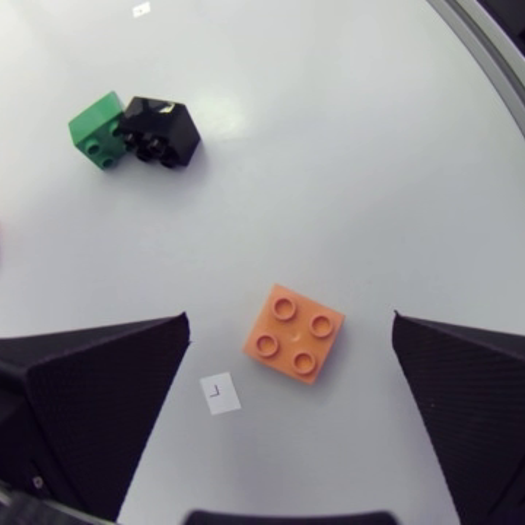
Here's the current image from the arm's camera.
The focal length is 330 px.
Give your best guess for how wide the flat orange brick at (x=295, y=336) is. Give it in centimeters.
roughly 3.1 centimeters
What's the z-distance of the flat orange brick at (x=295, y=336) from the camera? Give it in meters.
Around 0.127 meters.
